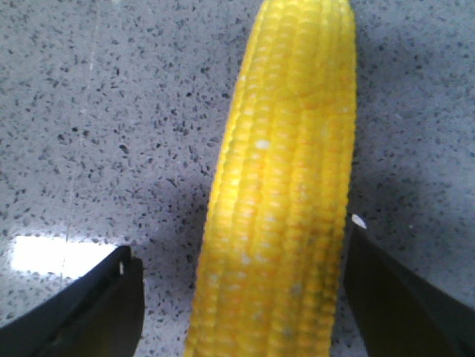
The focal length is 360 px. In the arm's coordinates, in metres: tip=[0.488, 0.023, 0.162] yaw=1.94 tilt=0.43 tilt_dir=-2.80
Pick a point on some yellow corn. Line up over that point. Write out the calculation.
Yellow corn: at (264, 301)
Where the gripper would land: (244, 270)
Error right in the image ≈ 0.005 m
Error up in the image ≈ -0.008 m
Image right, in the arm's axes = (cos(yaw), sin(yaw)) = (cos(1.94), sin(1.94)) = (-0.361, 0.933)
Image up, in the arm's axes = (-sin(yaw), cos(yaw)) = (-0.933, -0.361)
Move = error right * image right + error up * image up = 0.005 * (-0.361, 0.933) + (-0.008) * (-0.933, -0.361) = (0.006, 0.008) m
New position = tip + move = (0.488, 0.023) + (0.006, 0.008) = (0.494, 0.031) m
Length of the move = sqrt(0.006^2 + 0.008^2) = 0.010 m
Already lined up (within 0.02 m)? 0.010 < 0.02, so yes
